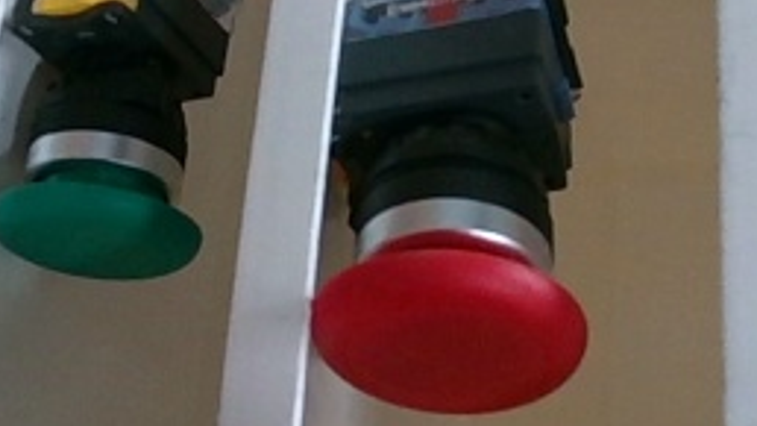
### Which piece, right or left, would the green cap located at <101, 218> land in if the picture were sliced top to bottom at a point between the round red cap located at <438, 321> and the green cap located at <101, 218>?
Left.

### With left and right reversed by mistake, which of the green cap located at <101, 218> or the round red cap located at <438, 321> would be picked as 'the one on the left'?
The round red cap.

